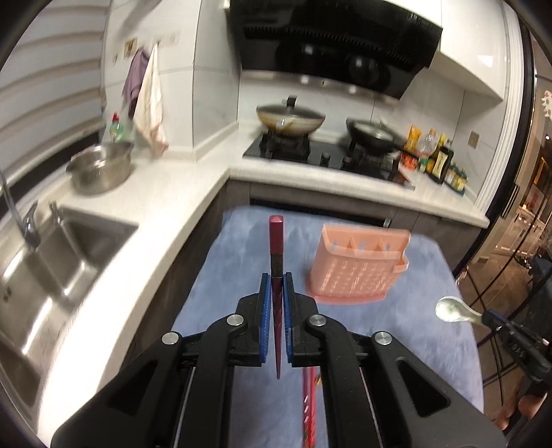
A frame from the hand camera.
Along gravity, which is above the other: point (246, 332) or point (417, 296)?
point (246, 332)

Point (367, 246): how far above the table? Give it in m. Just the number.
0.104

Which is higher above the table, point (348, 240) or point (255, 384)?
point (348, 240)

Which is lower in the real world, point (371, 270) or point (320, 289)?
point (320, 289)

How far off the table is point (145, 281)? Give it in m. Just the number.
0.064

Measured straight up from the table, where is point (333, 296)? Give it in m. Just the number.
0.020

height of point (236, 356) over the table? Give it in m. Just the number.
0.289

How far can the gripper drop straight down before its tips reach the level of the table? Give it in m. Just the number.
0.254

